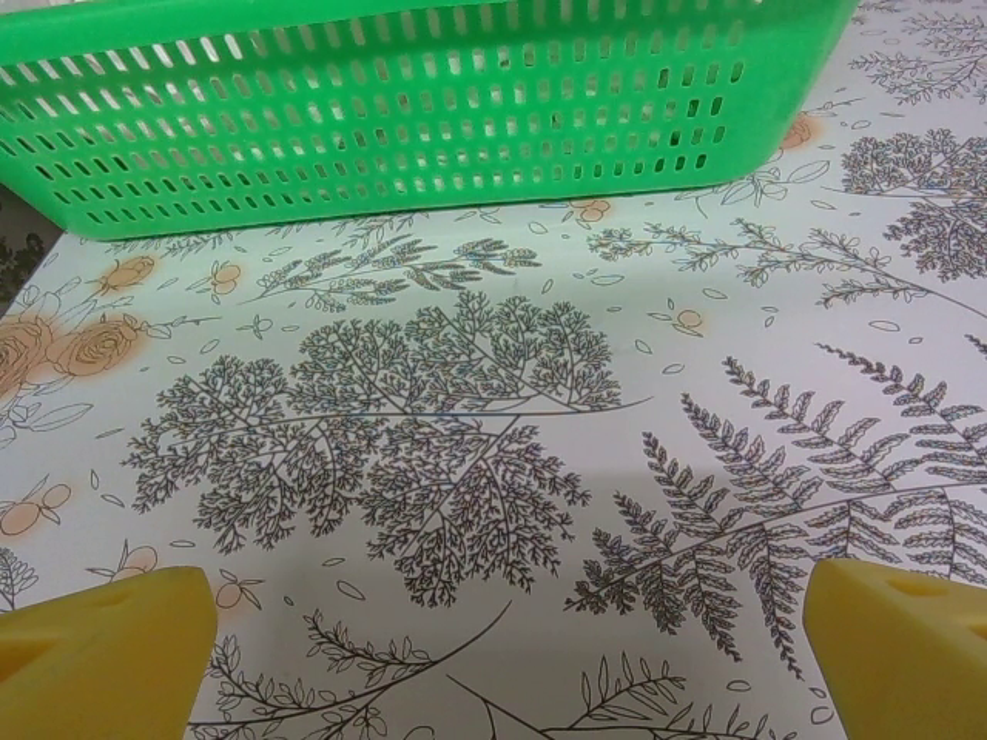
Operator: How much should the hand move in the plane perpendicular to the gripper's axis to point right at the green basket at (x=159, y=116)?
Robot: left: 4.3 inches, up: 2.4 inches
Operator: What's the along-axis gap between the gripper tips and the green basket?
Robot: around 5.4 inches
